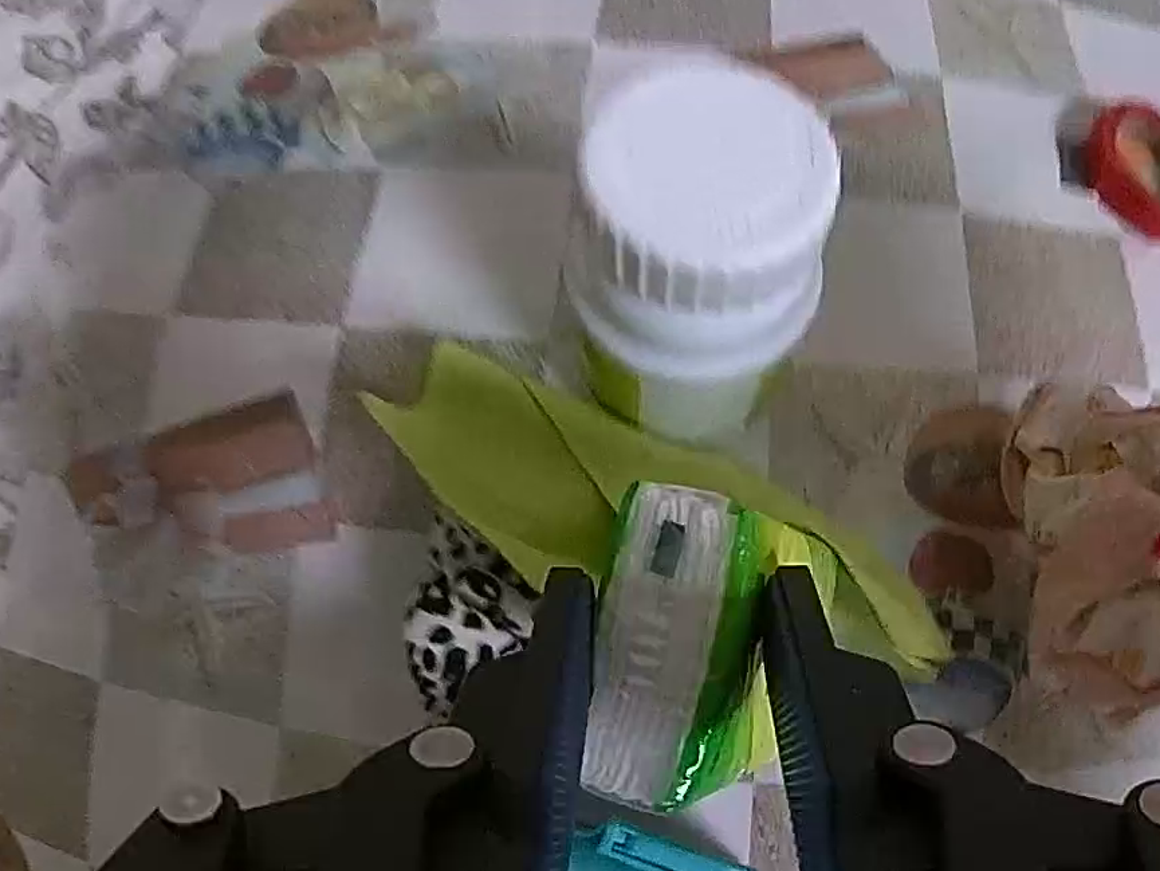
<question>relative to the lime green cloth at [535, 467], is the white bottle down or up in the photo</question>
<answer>up</answer>
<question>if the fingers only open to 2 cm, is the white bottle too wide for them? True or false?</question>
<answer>true</answer>
